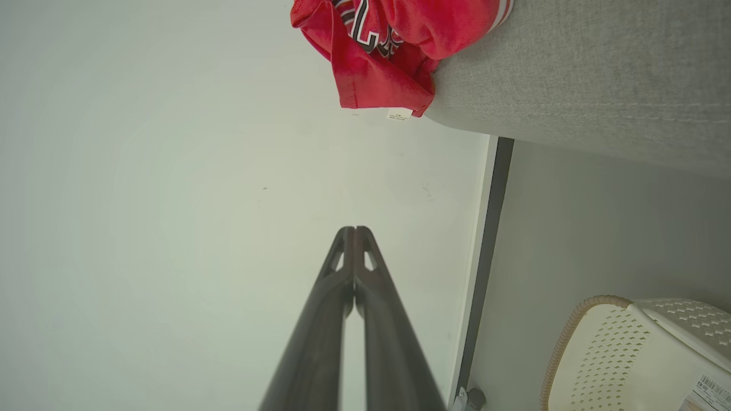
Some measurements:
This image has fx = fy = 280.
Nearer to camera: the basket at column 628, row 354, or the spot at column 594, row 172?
Should be the basket at column 628, row 354.
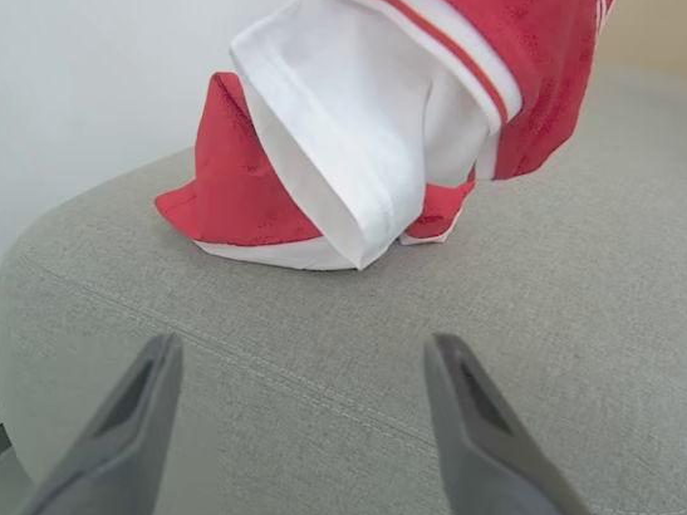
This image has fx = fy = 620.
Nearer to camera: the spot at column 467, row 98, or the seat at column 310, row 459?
Should be the spot at column 467, row 98.
